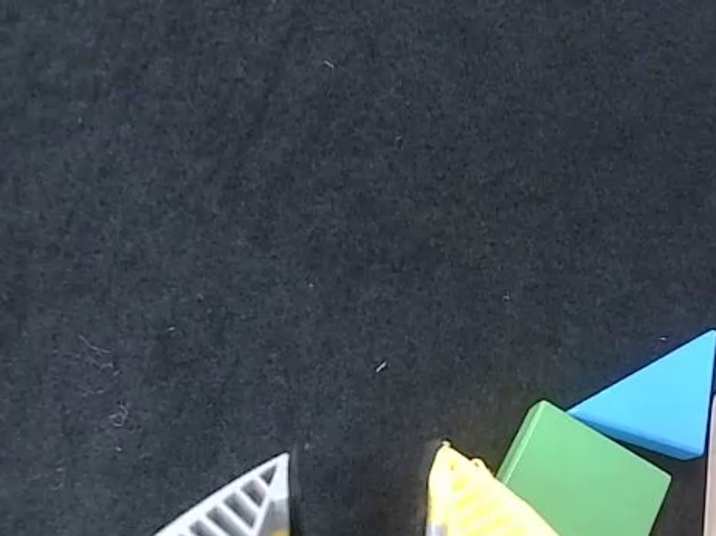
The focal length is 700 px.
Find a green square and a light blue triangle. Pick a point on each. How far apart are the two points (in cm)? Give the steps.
Green square: pixel (586, 493), depth: about 15.8 cm
Light blue triangle: pixel (654, 405), depth: about 17.2 cm
Difference across the image: about 2.9 cm
Depth difference = 17.2 - 15.8 = 1.4 cm
Straight-line distance = sqrt(difference across the image^2 + depth difference^2) = sqrt(2.9^2 + 1.4^2) = 3.2 cm
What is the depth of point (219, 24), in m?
0.200
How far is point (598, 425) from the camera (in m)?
0.172
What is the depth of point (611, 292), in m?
0.188
